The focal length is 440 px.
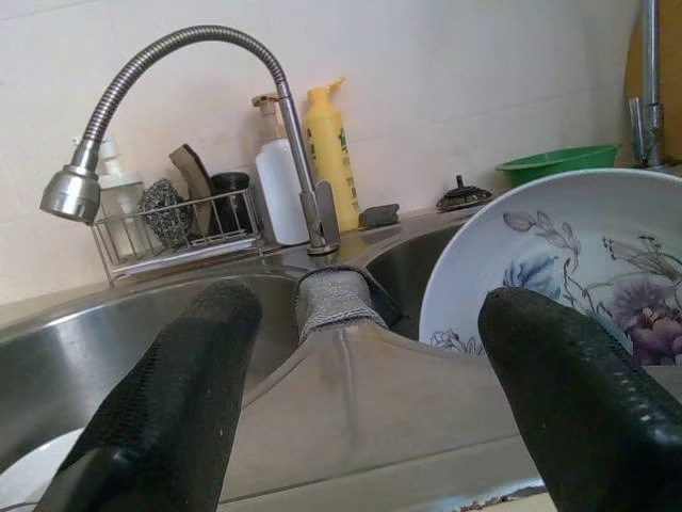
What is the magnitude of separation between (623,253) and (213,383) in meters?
0.271

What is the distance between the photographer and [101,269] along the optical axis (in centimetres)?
62.5

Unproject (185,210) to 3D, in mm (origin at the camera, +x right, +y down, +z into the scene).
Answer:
(-200, -58, 550)

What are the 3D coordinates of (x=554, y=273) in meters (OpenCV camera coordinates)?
(0.141, 0.011, 0.288)

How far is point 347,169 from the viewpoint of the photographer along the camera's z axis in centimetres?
58.2

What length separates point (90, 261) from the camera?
624 mm

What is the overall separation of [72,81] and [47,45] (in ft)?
0.170

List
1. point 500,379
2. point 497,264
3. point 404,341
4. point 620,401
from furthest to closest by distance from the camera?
point 497,264 > point 404,341 > point 500,379 > point 620,401

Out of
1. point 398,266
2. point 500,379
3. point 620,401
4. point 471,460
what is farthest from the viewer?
point 398,266

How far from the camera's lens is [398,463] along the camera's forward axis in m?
0.154

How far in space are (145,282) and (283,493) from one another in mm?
474

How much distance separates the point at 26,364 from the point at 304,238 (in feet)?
1.114

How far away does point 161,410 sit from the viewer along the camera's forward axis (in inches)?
2.37

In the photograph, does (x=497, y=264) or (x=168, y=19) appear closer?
(x=497, y=264)

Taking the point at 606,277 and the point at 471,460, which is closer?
the point at 471,460

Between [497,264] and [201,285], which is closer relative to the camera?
[497,264]

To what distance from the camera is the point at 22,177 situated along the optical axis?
23.40 inches

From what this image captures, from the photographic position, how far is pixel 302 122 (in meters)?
0.577

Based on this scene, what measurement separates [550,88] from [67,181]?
60.9cm

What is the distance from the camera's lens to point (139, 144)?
0.586 meters

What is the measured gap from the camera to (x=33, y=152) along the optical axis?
588 mm

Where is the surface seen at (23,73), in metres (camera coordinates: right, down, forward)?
(-0.422, -0.242, 0.569)

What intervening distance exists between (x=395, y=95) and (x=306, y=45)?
0.450ft
